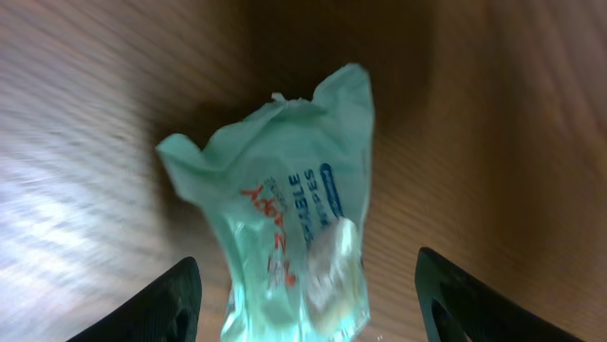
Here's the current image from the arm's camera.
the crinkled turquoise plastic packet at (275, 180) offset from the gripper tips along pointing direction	0.018 m.
